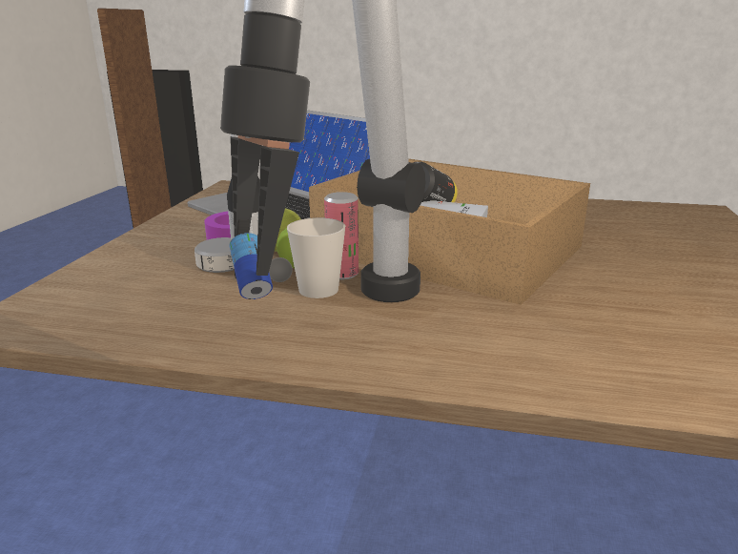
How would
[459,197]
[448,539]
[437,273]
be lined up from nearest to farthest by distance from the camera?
[437,273] < [459,197] < [448,539]

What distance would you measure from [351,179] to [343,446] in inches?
46.64

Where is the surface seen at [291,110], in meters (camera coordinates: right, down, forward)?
(-0.071, -0.152, 0.537)

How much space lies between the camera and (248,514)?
5.709ft

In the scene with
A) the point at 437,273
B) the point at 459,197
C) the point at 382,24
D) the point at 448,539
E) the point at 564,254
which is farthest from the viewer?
the point at 448,539

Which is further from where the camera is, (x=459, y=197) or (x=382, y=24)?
(x=459, y=197)

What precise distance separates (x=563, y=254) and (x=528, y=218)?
143 millimetres

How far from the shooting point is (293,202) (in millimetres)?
1326

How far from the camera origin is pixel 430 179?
100.5 cm

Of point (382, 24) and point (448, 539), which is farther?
point (448, 539)

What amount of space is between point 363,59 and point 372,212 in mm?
287

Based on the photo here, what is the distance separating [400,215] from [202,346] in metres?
0.327

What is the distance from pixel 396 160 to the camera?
2.634 feet

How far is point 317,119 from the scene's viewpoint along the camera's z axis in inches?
55.89

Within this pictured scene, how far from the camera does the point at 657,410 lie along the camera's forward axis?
63.2cm

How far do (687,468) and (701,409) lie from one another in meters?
1.525

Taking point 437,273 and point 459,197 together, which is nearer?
point 437,273

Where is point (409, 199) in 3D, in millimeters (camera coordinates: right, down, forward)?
(57, -108, 823)

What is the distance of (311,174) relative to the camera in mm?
1388

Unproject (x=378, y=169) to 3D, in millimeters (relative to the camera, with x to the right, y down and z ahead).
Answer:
(13, -149, 814)

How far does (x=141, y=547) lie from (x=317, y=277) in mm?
1197

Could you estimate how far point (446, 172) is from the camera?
3.913 feet

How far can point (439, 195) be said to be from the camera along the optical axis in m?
1.037
